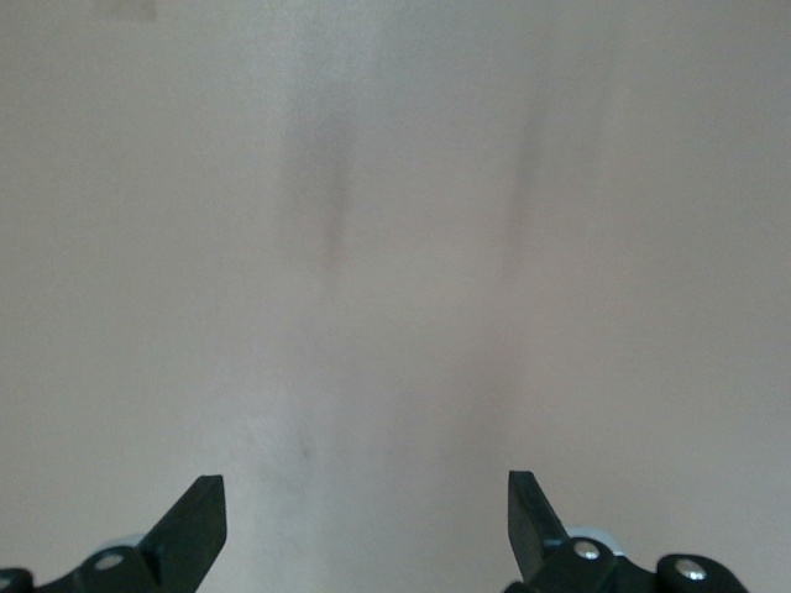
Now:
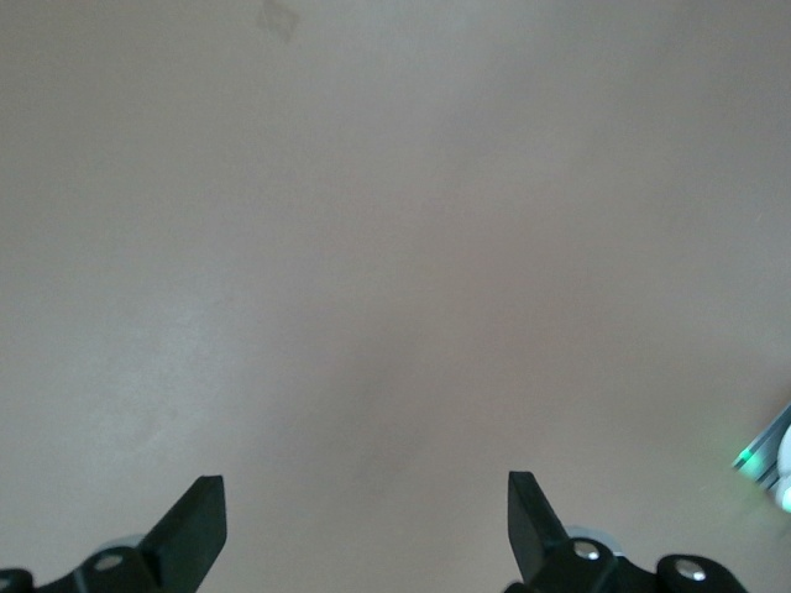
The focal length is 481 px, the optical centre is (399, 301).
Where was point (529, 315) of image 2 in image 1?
[710, 268]
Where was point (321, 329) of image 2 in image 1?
[402, 428]
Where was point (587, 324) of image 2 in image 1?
out of view
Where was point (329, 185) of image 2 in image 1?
[317, 210]
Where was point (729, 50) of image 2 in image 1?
out of view
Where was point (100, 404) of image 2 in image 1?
out of view
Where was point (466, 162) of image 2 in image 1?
[511, 75]
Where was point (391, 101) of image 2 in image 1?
[353, 36]
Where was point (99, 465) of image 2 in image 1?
out of view
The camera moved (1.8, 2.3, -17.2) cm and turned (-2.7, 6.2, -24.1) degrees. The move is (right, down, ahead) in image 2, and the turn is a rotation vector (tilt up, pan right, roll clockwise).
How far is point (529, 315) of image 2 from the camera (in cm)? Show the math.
Match in image 1: (710, 268)
Lens distortion: small
Corrected for the turn = (710, 268) rotated by (2.7, -6.2, 24.1) degrees = (634, 360)
Parallax in x = 634 − 529 = 105 px
Pixels from centre = 634 − 399 = 235 px
Depth = (focal length × move right − pixels from centre × move ahead) ÷ parallax = (481 × 1.8 − 235 × (-17.2)) ÷ 105 = (865.8 − (-4042)) ÷ 105 = 4907.8 ÷ 105 = 46.7 cm
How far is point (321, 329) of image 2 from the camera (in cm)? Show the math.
Match in image 1: (402, 428)
Lens distortion: small
Corrected for the turn = (402, 428) rotated by (2.7, -6.2, 24.1) degrees = (304, 385)
Parallax in y = 385 − 329 = 56 px
Pixels from centre = 385 − 301 = 84 px
Depth = (focal length × move down − pixels from centre × move ahead) ÷ parallax = (481 × 2.3 − 84 × (-17.2)) ÷ 56 = (1106.3 − (-1444.8)) ÷ 56 = 2551.1 ÷ 56 = 45.6 cm
